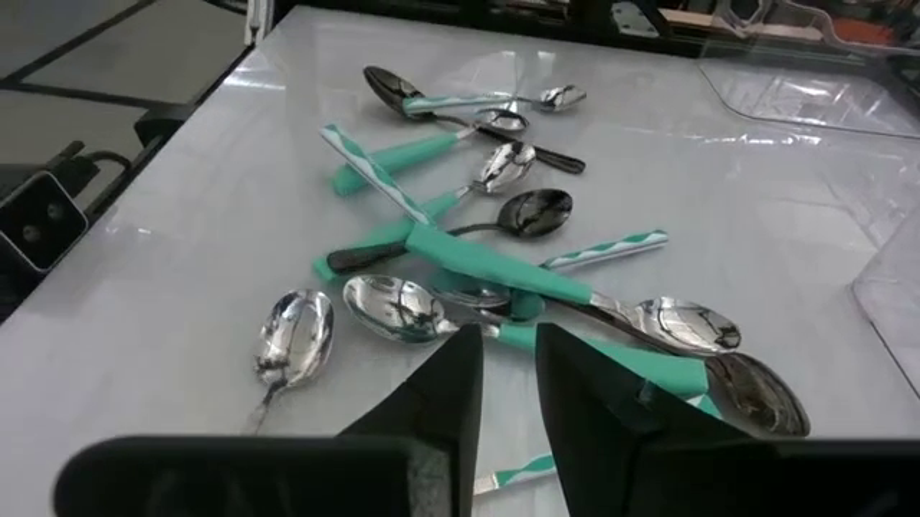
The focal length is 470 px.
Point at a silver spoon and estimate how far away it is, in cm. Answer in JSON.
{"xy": [295, 346], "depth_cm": 22.1}
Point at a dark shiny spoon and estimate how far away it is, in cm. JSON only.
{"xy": [535, 213], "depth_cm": 31.2}
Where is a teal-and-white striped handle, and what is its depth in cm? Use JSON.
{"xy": [334, 135], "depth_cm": 32.0}
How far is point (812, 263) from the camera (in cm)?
32.5
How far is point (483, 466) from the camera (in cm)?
20.7
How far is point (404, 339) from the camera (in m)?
0.240
